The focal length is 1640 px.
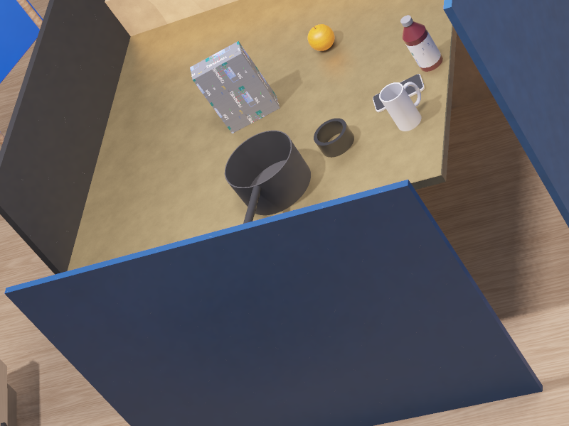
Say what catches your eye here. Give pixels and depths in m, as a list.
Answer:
- pot (267, 173): 4.407 m
- mug (401, 105): 4.190 m

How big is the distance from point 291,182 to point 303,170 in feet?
0.194

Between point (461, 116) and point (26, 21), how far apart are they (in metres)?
1.500

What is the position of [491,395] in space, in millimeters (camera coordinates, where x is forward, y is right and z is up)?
(4383, 554, -488)

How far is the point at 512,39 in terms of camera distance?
403.4 centimetres

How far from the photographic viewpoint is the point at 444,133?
13.696 feet

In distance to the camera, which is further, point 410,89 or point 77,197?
point 77,197

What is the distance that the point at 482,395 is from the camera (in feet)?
14.397

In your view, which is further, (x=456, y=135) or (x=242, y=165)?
(x=456, y=135)

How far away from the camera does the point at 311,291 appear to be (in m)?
4.149

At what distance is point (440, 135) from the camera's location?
4.173m

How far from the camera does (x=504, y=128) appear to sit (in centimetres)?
509.6

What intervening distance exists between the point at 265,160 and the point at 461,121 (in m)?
1.027

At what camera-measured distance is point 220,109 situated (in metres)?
4.550

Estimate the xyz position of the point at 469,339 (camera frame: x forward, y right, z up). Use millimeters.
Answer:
(4218, 476, -326)

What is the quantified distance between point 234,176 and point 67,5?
925 mm

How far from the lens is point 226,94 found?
451.9cm

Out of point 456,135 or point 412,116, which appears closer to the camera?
point 412,116
